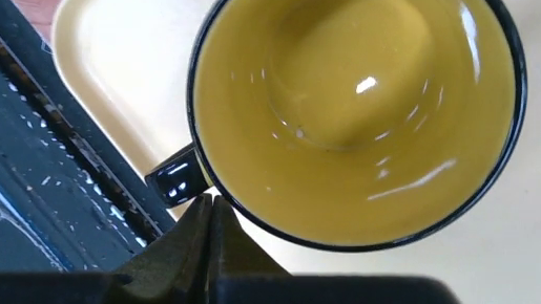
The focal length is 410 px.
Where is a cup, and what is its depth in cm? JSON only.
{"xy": [357, 81], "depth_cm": 17.3}
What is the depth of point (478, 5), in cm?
10.6
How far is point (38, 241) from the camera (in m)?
0.270
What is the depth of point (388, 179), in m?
0.147
